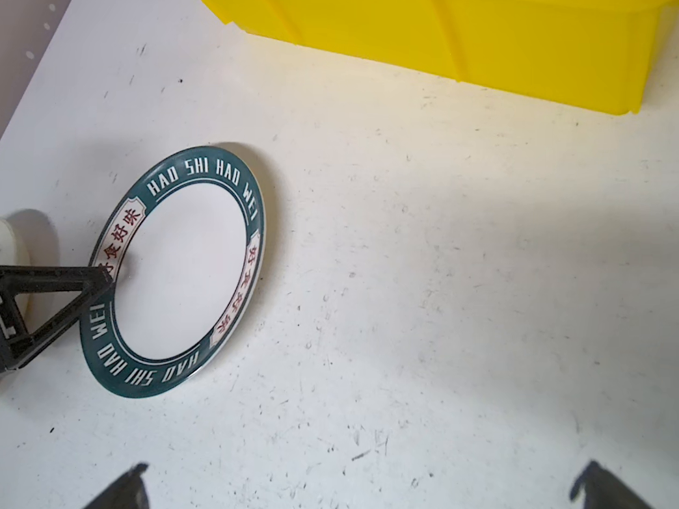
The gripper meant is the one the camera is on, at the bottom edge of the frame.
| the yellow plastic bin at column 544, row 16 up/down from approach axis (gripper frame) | 8 cm up |
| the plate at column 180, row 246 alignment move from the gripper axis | 14 cm left and 7 cm down |
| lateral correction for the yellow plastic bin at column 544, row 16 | Right |
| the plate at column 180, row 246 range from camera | 35 cm |
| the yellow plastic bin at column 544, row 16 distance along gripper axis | 15 cm |
